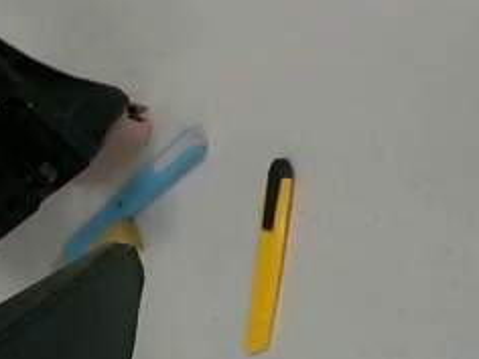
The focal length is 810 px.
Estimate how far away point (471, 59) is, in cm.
39.7
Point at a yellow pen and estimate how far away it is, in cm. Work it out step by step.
Pixel: (279, 195)
Edge pixels: (256, 354), (284, 159)
Size in pixels = sqrt((284 - 256)**2 + (354 - 159)**2) = 197 px
Actual size ~ 10.2 cm
Distance = focal length * actual size / size in pixels = 810 * 10.2 / 197 = 41.9 cm
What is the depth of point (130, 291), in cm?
14.3
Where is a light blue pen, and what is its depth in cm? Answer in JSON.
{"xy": [179, 157], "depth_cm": 46.5}
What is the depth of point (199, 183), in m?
0.47
